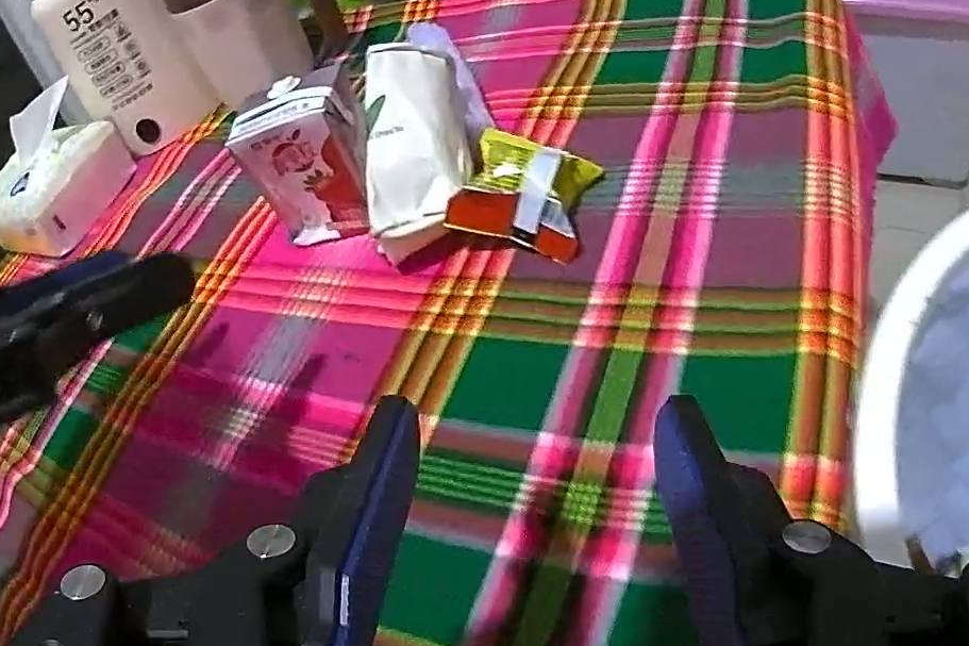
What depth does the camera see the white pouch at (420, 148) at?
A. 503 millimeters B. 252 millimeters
B
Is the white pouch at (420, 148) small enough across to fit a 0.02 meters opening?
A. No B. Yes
A
